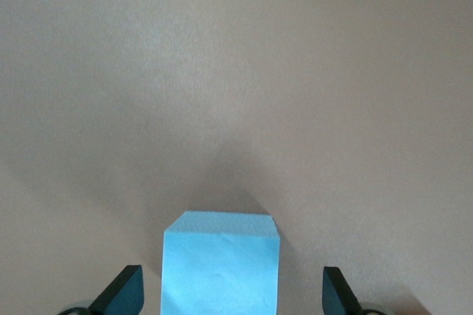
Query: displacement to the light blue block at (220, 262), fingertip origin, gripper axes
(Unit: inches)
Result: Left 0.2 in, then up 0.7 in, then back 0.3 in.
